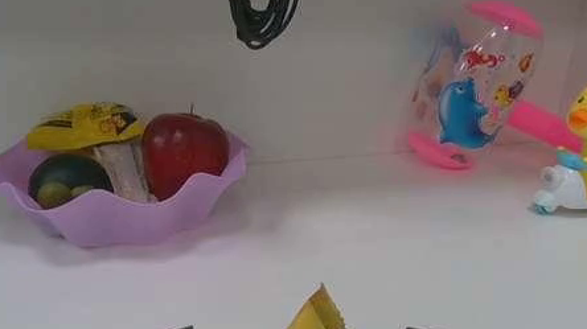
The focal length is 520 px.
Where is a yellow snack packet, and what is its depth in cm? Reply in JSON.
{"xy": [89, 124], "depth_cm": 43.2}
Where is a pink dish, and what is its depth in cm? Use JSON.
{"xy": [101, 218], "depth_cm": 35.8}
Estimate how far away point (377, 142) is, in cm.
61.2
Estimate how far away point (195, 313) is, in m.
0.323
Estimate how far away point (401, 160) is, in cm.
59.7
